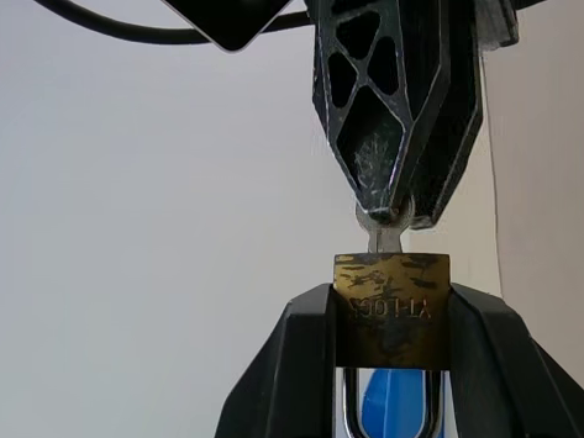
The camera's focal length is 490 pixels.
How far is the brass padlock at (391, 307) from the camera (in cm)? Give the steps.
True size ≈ 2.1 cm
Edge pixels: (391, 253), (391, 367)
Apparent size = 367 - 253 = 114 px
Distance = focal length × true size / apparent size = 490 × 2.1 / 114 = 9.0 cm
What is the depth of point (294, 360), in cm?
6.9
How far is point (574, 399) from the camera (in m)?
0.065
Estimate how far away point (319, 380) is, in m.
0.066
